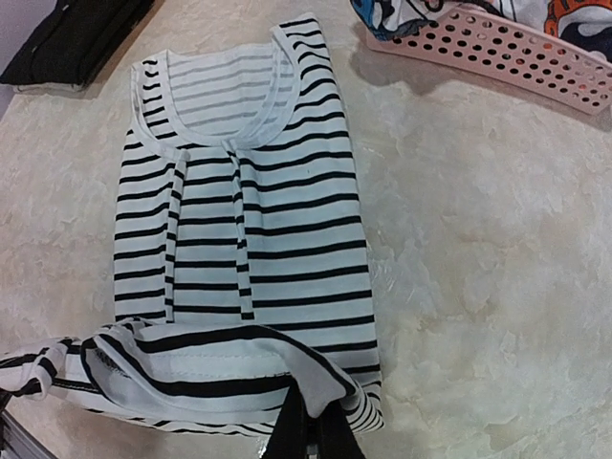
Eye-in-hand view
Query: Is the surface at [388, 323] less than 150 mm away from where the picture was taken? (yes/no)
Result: No
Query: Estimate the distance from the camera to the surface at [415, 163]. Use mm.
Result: 258
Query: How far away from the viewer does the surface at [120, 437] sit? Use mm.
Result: 225
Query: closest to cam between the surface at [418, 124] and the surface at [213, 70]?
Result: surface at [418, 124]
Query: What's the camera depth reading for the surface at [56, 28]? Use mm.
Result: 318
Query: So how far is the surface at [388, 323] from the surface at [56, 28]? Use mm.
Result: 571
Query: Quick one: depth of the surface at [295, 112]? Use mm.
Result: 277
